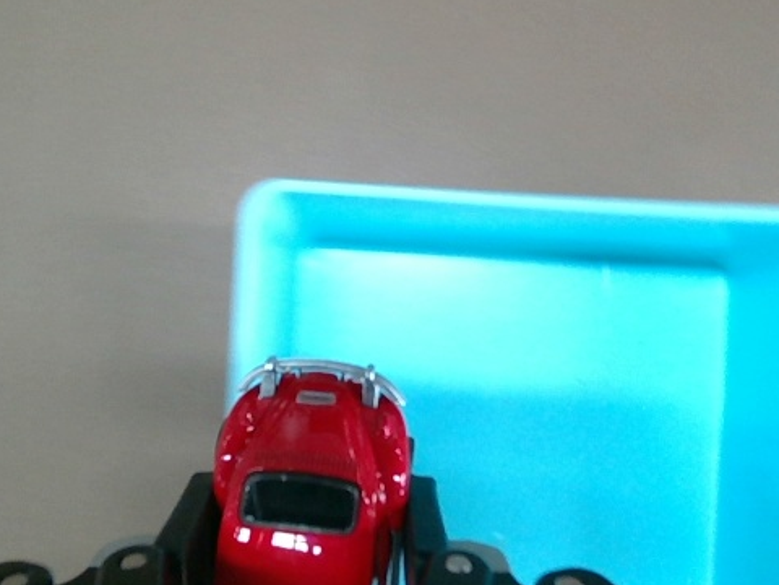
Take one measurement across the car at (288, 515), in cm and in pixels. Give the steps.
Actual size ≈ 3.9 cm
Edges: (222, 514), (404, 518)
Size in pixels = √((404 − 222)² + (518 − 514)²) = 182 px
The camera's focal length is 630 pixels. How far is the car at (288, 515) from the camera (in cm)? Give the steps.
Depth = focal length × actual size ÷ size in pixels = 630 × 3.9 ÷ 182 = 13.5 cm
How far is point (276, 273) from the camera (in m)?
0.287
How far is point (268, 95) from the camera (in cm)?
32.9
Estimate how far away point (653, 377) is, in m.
0.319
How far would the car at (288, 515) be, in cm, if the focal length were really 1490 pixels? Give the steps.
Depth = focal length × actual size ÷ size in pixels = 1490 × 3.9 ÷ 182 = 31.9 cm
